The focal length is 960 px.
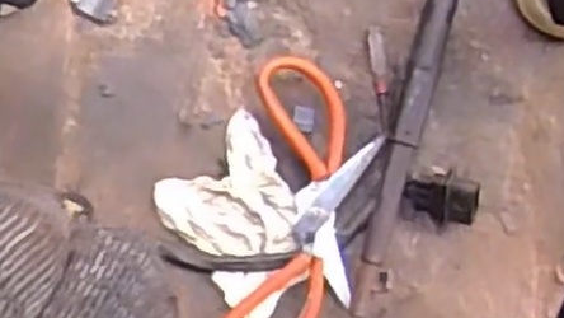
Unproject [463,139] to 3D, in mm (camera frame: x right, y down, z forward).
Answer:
(139, -15, 731)

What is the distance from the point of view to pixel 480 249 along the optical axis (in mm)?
726

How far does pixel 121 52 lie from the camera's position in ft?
2.392

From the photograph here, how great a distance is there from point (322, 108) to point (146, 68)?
0.444 feet

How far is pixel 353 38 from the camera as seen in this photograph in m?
0.740

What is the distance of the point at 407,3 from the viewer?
29.01 inches

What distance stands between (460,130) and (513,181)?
0.057m

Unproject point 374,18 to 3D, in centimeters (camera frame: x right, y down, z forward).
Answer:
(7.1, -10.9, 73.9)

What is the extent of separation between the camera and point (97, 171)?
0.719 m

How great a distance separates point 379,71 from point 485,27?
0.092m

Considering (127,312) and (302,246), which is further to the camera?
(302,246)

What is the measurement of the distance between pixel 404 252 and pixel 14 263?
593 mm

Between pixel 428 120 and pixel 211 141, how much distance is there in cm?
16.6

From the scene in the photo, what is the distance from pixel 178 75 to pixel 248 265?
15.2 cm

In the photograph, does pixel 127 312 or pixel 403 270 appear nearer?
pixel 127 312

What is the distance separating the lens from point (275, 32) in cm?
73.9

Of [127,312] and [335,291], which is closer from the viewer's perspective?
[127,312]

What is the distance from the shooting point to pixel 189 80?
2.402 ft

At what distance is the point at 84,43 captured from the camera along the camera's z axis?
2.390 ft

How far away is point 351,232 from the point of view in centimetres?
72.1

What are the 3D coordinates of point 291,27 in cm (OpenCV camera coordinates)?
(0.7, -10.2, 74.0)
